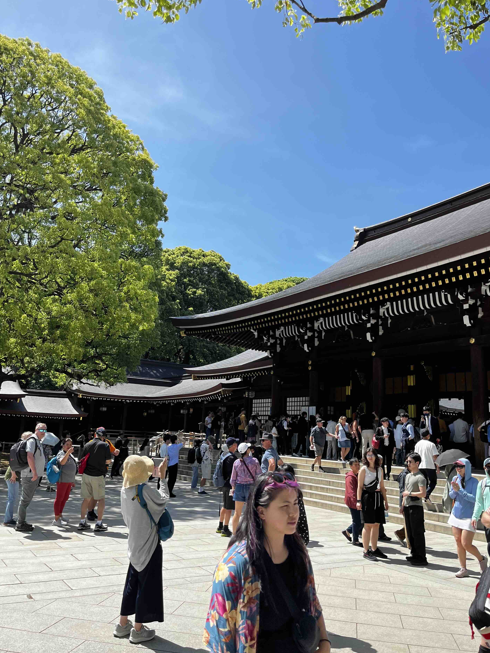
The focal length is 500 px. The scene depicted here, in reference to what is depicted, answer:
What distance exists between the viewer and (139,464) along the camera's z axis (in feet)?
14.0

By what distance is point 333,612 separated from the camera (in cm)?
478

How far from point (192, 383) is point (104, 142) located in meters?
18.4

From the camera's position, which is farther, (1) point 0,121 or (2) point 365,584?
(1) point 0,121

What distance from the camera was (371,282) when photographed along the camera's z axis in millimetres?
11702

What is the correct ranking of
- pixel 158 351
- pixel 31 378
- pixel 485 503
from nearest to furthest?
pixel 485 503, pixel 31 378, pixel 158 351

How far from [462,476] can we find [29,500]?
6799 millimetres

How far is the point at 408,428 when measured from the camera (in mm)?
11592

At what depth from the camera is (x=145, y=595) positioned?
4008mm

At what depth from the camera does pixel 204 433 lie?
24732 millimetres

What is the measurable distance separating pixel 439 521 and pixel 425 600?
460cm

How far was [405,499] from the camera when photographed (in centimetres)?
698

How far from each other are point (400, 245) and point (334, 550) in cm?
1239

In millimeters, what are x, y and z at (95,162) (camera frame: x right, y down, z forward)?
(-4583, -5028, 15051)

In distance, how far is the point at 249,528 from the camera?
215 cm

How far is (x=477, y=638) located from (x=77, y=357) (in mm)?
11442

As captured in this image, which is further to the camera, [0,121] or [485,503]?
[0,121]

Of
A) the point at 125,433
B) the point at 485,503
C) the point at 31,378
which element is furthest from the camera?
the point at 125,433

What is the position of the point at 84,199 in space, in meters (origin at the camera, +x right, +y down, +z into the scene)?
(-4.86, -3.84, 14.90)

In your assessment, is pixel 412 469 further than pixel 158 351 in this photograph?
No

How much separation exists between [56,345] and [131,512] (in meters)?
10.0

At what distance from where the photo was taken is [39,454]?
8.47 metres

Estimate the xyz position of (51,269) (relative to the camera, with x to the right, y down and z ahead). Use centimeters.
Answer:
(-528, -155, 1343)
